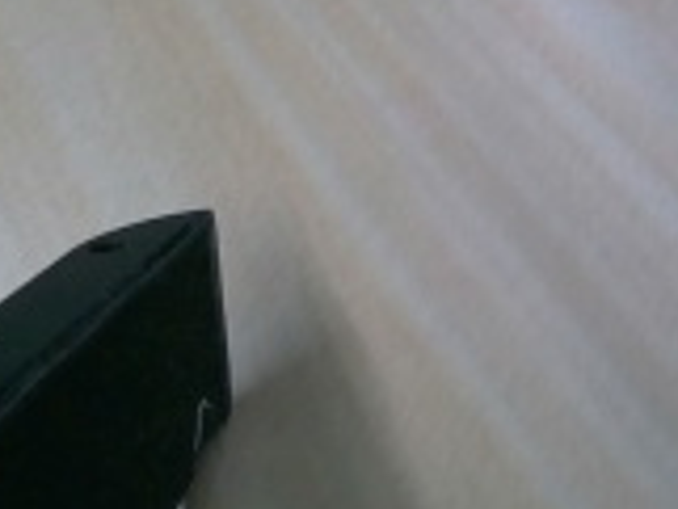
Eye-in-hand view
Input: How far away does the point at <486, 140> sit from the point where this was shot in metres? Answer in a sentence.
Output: The depth at the point at <486, 140> is 0.111 m.
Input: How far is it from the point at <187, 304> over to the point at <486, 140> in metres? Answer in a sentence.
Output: The straight-line distance between the point at <187, 304> and the point at <486, 140> is 0.045 m.
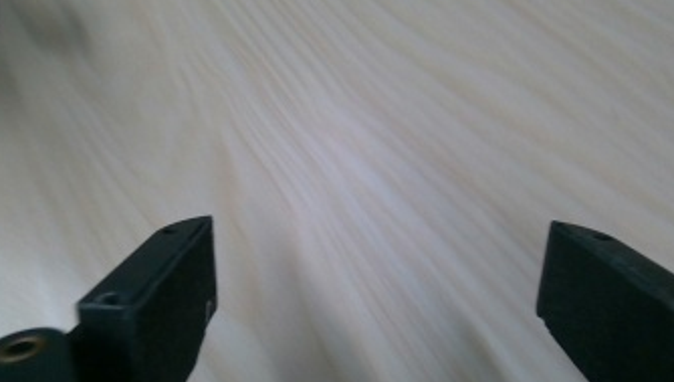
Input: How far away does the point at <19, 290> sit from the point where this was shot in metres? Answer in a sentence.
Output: The depth at the point at <19, 290> is 0.133 m.
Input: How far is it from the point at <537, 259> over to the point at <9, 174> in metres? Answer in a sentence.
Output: The straight-line distance between the point at <537, 259> and the point at <9, 174> is 0.184 m.
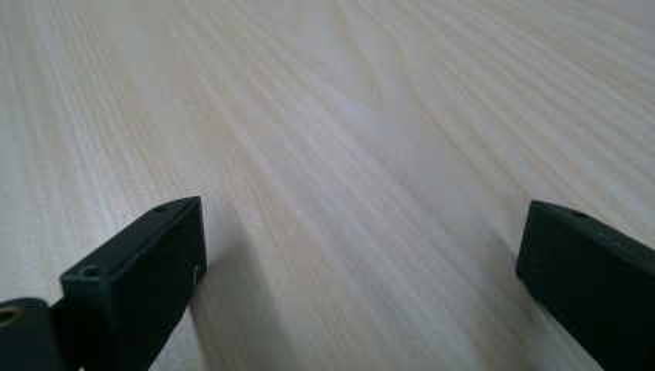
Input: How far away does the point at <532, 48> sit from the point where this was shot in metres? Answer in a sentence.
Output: The depth at the point at <532, 48> is 0.141 m.
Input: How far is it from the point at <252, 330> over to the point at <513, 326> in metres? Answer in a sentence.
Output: The straight-line distance between the point at <252, 330> and the point at <513, 326> is 0.071 m.
